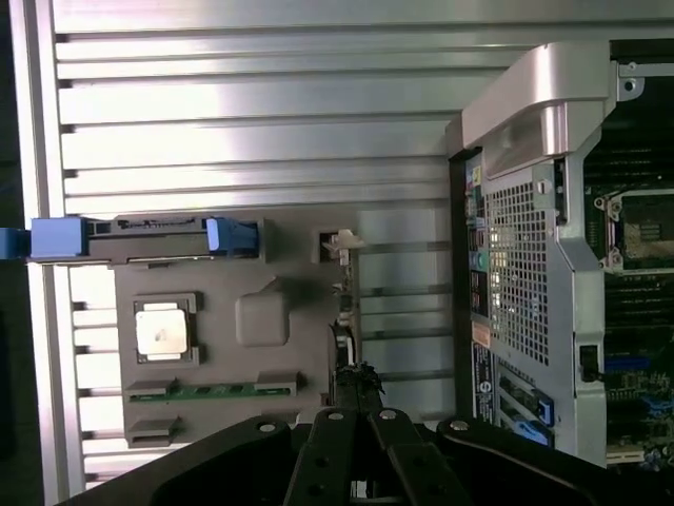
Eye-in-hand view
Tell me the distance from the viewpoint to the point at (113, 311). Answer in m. 0.375
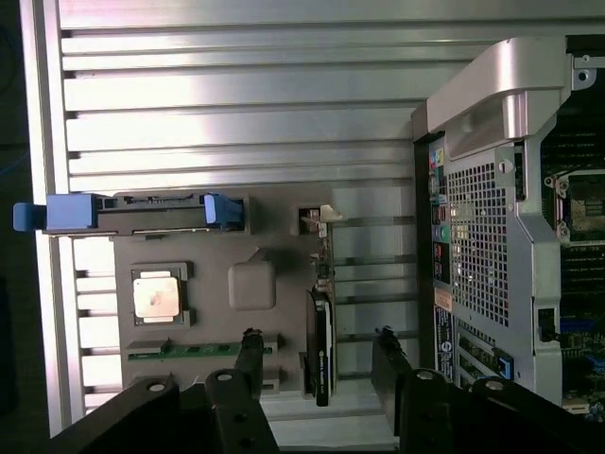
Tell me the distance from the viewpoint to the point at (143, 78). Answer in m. 0.372
